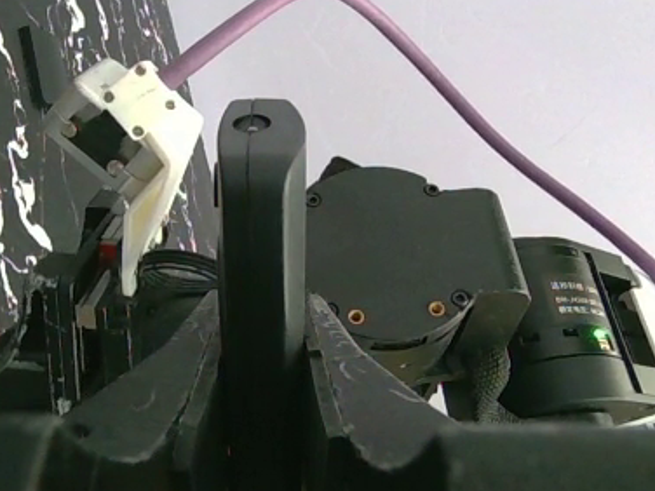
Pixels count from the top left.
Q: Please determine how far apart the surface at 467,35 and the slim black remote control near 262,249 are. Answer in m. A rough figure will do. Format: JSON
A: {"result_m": 0.78}
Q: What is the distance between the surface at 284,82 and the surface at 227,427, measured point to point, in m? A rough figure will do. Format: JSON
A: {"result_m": 0.77}
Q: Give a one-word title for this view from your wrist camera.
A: Grasped
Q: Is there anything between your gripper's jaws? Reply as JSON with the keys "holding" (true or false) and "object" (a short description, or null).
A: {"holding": true, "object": "slim dark upright object with a rounded top"}
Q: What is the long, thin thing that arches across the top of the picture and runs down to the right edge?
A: A purple cable
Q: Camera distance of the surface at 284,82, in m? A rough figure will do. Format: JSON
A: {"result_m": 0.84}
